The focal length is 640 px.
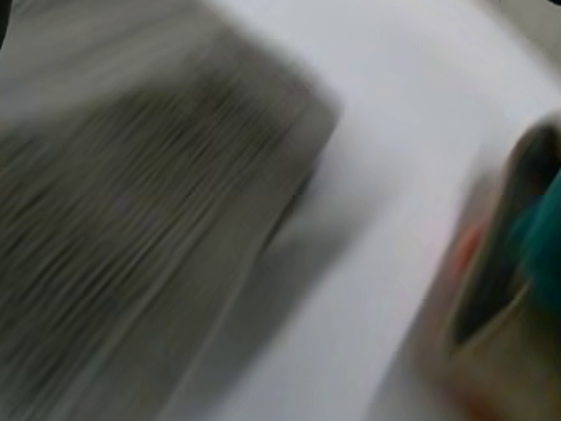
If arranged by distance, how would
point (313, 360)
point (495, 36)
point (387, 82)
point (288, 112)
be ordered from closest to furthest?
1. point (313, 360)
2. point (288, 112)
3. point (387, 82)
4. point (495, 36)

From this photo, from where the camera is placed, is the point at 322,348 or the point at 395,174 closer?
the point at 322,348

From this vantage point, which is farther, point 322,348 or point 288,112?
point 288,112

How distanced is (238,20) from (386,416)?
0.199 metres

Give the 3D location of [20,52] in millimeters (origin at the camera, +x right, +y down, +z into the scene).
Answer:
(-90, -54, 218)

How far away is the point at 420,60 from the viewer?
438mm

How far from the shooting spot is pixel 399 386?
0.788 feet

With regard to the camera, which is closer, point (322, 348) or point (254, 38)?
point (322, 348)

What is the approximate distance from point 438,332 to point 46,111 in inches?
6.96

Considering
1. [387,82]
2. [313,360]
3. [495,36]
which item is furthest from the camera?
[495,36]

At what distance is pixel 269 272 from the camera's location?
232 mm

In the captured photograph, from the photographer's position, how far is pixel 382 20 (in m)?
0.439

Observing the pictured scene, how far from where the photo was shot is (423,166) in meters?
0.347

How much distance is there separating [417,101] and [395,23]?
8.8 cm

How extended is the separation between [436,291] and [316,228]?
0.067 meters

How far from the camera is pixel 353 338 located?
240 millimetres

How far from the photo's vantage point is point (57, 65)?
224 millimetres

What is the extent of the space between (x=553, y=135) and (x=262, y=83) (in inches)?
5.43

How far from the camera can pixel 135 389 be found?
179mm

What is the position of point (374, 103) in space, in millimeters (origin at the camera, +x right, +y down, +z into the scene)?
(53, -60, 357)

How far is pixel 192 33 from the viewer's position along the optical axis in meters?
0.284

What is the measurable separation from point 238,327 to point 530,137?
0.571 ft

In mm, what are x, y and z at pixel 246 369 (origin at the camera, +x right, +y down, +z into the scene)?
(-11, 50, 205)
